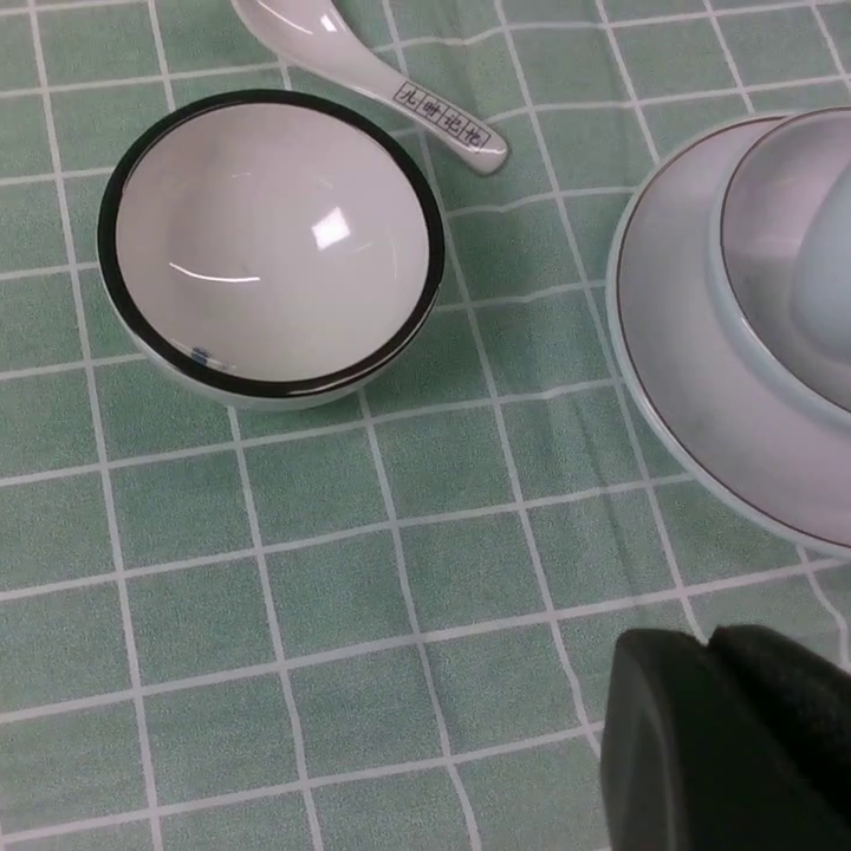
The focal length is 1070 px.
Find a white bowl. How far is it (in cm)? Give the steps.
Position in the image: (271, 220)
Opposite edges: (150, 127), (386, 363)
Size in pixels = sqrt((386 - 150)**2 + (363 - 127)**2) = 334 px
True size ~ 11.2 cm
Distance from the camera = focal length * true size / size in pixels = 1070 * 11.2 / 334 = 35.9 cm
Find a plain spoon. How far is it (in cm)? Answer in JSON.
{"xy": [365, 75], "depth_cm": 42.8}
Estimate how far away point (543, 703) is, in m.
0.357
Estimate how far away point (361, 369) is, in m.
0.334
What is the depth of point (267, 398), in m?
0.330
